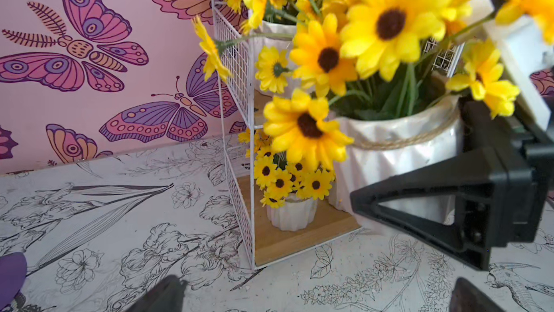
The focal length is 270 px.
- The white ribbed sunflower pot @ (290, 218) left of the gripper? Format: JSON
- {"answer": true}
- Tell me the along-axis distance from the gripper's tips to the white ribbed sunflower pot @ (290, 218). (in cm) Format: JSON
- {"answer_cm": 28.0}
